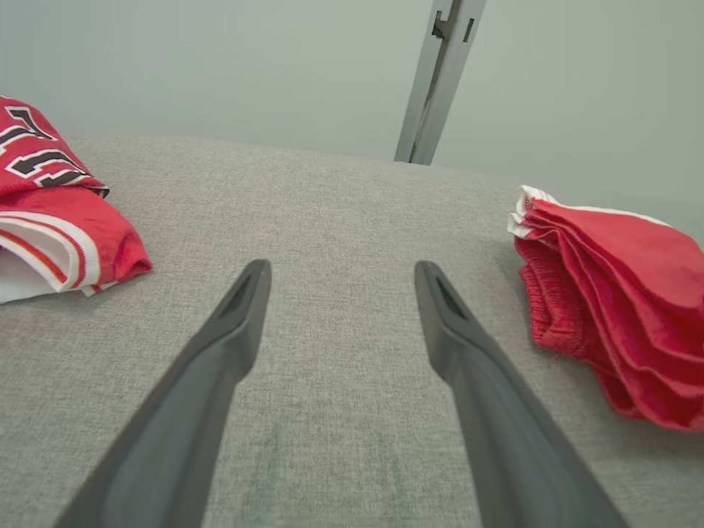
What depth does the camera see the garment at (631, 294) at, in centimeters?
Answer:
The camera is 18.1 centimeters from the garment at (631, 294).
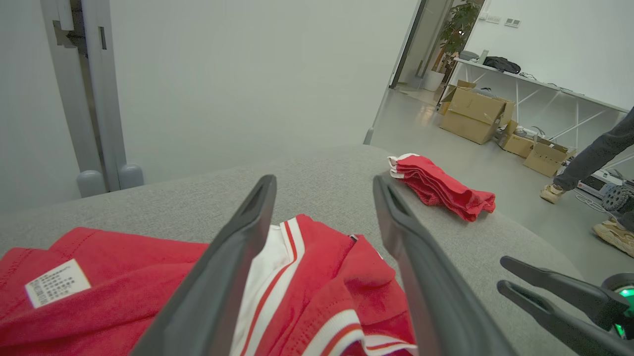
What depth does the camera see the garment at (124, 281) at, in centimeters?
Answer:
The camera is 14.4 centimeters from the garment at (124, 281).
